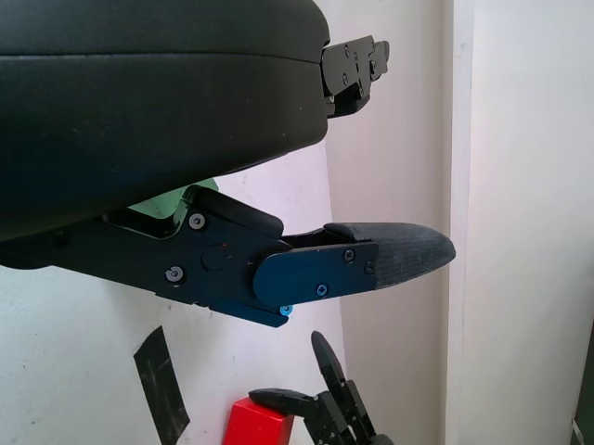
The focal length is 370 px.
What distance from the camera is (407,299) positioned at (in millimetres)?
689

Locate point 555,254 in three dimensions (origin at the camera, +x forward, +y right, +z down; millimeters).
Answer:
(638, 458, 63)

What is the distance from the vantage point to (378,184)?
0.637m

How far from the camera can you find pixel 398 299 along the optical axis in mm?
694

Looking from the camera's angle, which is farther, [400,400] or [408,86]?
[400,400]

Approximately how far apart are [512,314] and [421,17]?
55.8cm

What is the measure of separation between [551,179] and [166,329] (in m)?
0.636

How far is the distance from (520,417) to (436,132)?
649 mm

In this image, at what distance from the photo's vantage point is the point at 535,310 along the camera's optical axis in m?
0.682

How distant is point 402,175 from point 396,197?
0.041 m

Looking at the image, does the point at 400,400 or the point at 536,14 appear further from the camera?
the point at 400,400

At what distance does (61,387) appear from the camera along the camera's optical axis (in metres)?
0.160

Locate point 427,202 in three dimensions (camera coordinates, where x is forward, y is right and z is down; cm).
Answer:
(62.7, 22.5, -2.8)

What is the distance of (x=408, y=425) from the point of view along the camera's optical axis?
81.2cm

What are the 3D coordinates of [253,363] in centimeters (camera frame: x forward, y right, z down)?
(35.7, -4.2, 14.3)

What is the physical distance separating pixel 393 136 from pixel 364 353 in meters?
0.449

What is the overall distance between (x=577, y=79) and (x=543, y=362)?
1.738ft

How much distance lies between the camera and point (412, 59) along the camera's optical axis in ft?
1.817

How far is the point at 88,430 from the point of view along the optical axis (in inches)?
6.74

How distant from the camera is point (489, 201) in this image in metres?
0.623
